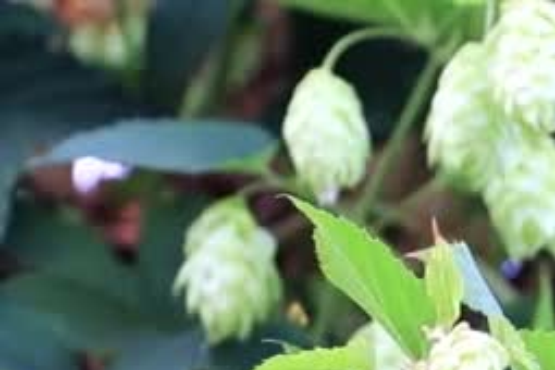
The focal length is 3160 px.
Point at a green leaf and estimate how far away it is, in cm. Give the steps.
Location: (170, 146)
Edges: (31, 164), (275, 146)
Apparent size = sqrt((275 - 31)**2 + (164 - 146)**2) = 245 px
Actual size ~ 6.3 cm
Distance = focal length * actual size / apparent size = 3160 * 6.3 / 245 = 81.3 cm
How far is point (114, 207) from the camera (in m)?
0.960
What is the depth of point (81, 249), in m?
0.884
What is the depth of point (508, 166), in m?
0.760
